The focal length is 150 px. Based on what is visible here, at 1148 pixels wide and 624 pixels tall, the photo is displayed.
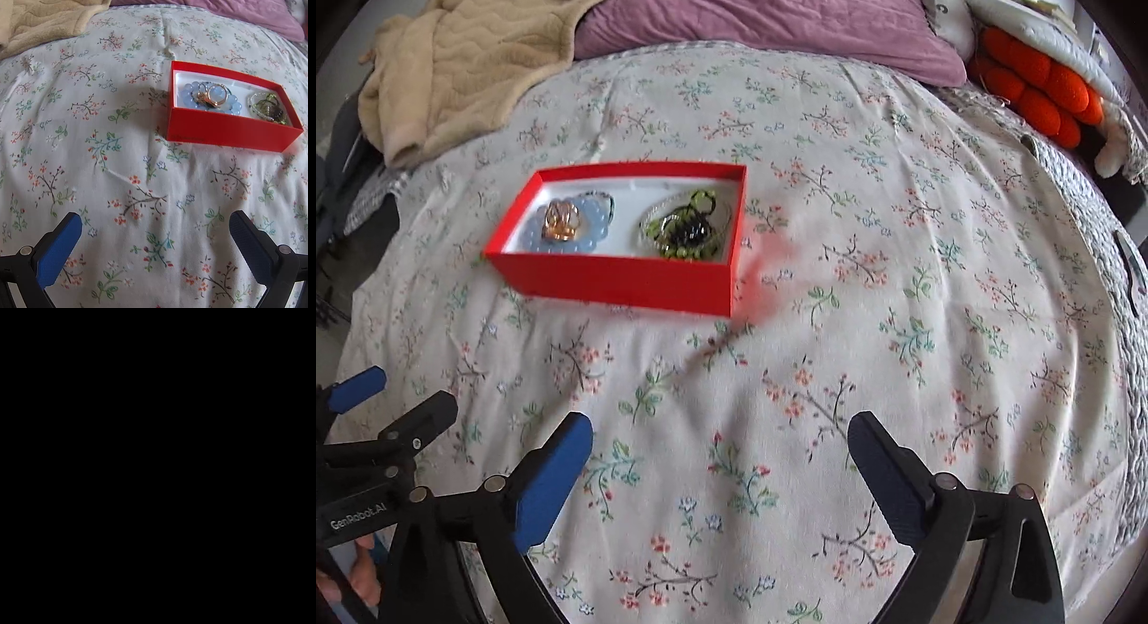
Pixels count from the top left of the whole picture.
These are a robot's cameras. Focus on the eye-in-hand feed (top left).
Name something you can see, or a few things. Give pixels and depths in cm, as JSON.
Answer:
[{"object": "floral bed", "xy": [109, 166], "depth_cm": 18.6}]

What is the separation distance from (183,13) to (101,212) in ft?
1.60

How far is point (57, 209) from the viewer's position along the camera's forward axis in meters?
0.16

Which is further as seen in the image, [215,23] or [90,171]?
[215,23]

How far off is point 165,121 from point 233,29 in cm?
36.4

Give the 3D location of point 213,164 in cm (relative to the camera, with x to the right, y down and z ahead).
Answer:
(6.9, 1.2, 19.5)

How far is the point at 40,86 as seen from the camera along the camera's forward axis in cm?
28.8

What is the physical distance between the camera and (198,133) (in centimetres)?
19.4

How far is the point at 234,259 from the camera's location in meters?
0.14

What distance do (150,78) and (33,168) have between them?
0.708ft

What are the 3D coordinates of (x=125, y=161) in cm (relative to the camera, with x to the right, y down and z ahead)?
(-3.1, 0.8, 18.9)

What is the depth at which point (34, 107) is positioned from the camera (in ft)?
0.84

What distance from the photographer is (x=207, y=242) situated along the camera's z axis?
154 mm

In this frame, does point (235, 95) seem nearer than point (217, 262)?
No

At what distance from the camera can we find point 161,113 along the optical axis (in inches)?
8.88

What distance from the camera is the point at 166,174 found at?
0.609 ft

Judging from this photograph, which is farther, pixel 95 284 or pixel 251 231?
pixel 95 284

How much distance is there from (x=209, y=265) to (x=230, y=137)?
145 millimetres
